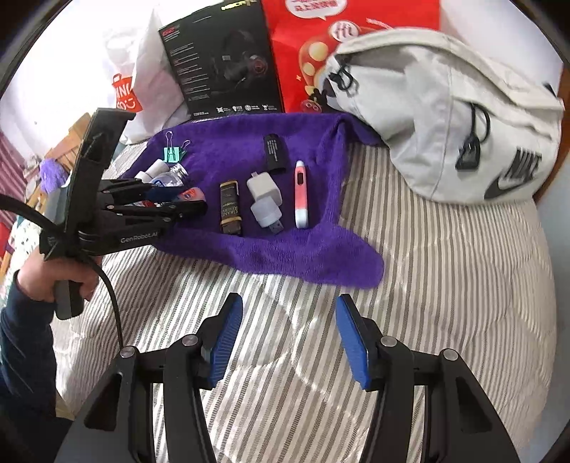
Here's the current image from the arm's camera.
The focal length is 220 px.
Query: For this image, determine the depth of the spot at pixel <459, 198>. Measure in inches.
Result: 7.0
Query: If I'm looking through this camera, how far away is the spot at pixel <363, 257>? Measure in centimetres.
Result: 16.8
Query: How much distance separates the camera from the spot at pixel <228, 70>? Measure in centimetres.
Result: 27.2
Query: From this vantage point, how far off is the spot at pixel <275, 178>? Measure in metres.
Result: 0.248
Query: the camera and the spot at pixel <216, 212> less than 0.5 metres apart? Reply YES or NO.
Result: YES
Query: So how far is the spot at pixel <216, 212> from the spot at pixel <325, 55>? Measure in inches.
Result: 9.7
